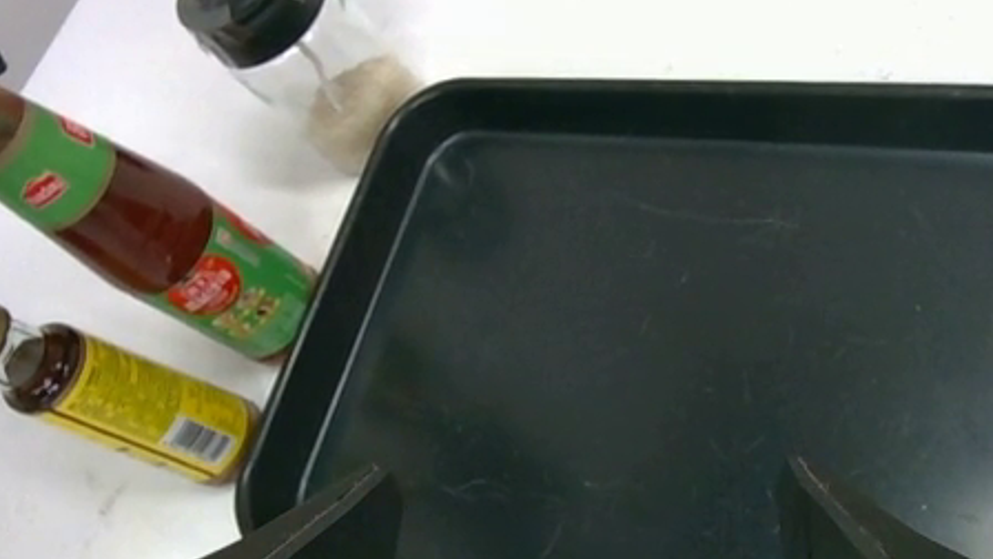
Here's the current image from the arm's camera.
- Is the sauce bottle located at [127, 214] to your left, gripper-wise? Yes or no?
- yes
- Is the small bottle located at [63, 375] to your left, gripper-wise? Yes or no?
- yes
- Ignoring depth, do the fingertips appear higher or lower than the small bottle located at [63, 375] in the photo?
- lower
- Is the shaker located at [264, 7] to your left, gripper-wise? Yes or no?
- yes
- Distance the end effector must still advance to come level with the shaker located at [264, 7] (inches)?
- 10.5 in
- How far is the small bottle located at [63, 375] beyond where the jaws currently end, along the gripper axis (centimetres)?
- 12.4 cm
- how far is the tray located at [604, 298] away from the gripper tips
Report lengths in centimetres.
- 22.9 cm
